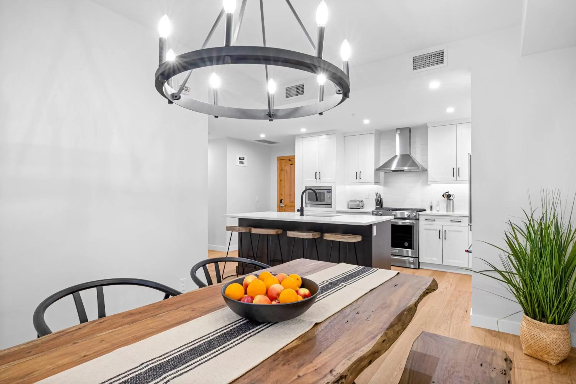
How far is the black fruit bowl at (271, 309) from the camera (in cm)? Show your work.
Opposite edges: (221, 294), (318, 294)
True span ≈ 34.6 cm
Span in the image = 318 - 221 = 97 px
Focal length ≈ 310 px
Depth = focal length × true span / span in the image = 310 × 34.6 / 97 = 110.6 cm
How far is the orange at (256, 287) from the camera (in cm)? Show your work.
Opposite edges: (246, 288), (266, 288)
True span ≈ 7.8 cm
Span in the image = 266 - 246 = 20 px
Depth = focal length × true span / span in the image = 310 × 7.8 / 20 = 120.9 cm
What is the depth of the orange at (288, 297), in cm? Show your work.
Opposite edges: (278, 296), (298, 296)
True span ≈ 7.3 cm
Span in the image = 298 - 278 = 20 px
Depth = focal length × true span / span in the image = 310 × 7.3 / 20 = 113.2 cm
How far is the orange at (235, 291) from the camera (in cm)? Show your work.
Opposite edges: (224, 291), (244, 291)
True span ≈ 8.0 cm
Span in the image = 244 - 224 = 20 px
Depth = focal length × true span / span in the image = 310 × 8.0 / 20 = 124.0 cm
